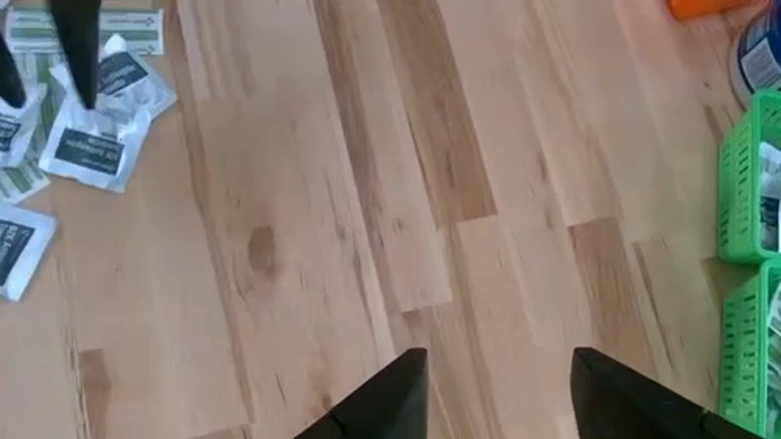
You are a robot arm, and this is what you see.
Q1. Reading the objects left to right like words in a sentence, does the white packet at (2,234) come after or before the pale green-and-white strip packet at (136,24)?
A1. before

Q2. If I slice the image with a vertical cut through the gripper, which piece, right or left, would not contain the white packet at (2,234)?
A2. right

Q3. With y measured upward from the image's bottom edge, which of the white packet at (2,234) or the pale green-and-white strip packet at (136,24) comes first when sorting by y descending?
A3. the pale green-and-white strip packet

